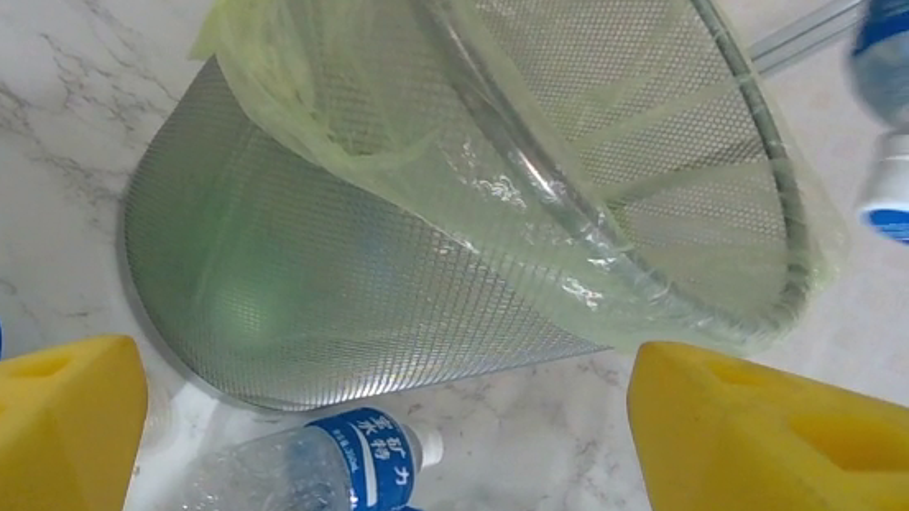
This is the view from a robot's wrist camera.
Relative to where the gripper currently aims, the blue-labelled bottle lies 2 inches left and 9 inches down.
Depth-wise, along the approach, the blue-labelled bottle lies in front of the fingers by 6 inches.
